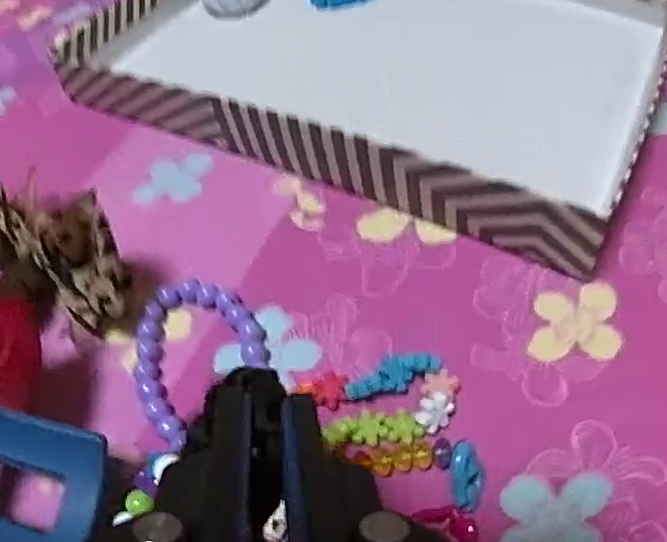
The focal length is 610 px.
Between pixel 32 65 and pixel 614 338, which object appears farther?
pixel 32 65

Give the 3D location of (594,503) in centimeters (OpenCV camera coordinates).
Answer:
(8.4, 7.3, 17.0)

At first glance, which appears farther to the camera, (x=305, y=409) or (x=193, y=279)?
(x=193, y=279)

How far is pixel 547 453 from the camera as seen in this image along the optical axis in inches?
7.25

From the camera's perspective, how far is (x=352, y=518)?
86 millimetres

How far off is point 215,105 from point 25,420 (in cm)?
16.7

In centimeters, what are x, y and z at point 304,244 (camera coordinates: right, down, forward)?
(-1.2, -1.1, 25.4)

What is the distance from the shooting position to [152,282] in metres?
0.25

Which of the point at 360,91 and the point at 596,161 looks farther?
the point at 360,91

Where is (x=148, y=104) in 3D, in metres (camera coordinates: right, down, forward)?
(-0.098, -0.089, 0.305)

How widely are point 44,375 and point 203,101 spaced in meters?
0.14

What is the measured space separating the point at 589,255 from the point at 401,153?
0.08 m

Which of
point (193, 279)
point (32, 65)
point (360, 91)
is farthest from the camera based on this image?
point (32, 65)

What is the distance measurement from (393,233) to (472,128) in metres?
0.08

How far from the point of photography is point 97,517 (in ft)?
0.55

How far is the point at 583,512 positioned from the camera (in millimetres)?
169

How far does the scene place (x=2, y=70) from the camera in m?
0.41

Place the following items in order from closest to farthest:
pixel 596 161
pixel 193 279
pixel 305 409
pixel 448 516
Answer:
1. pixel 305 409
2. pixel 448 516
3. pixel 193 279
4. pixel 596 161

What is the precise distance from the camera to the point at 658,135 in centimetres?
27.1

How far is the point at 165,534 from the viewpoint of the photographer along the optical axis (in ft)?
0.25

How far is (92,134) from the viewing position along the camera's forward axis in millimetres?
330

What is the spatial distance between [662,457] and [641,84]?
20.9 centimetres

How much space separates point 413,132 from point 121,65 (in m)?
0.21
